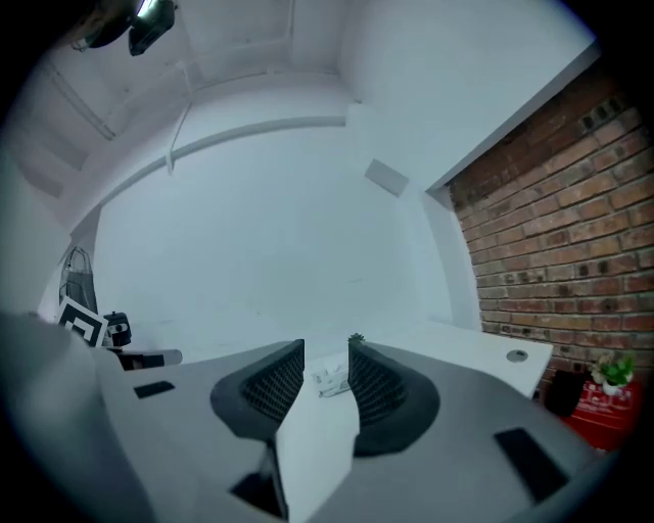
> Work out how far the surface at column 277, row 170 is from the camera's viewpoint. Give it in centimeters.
Approximately 72.4 centimetres.
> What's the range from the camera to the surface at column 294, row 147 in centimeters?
Approximately 76.0 centimetres.
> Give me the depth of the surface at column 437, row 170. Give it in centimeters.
Maybe 51.9 centimetres.
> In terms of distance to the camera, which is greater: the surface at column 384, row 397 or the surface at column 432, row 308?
The surface at column 432, row 308, by depth.
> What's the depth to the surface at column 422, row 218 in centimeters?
Roughly 64.0 centimetres from the viewpoint.
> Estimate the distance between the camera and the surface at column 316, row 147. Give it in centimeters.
77.7 centimetres from the camera.
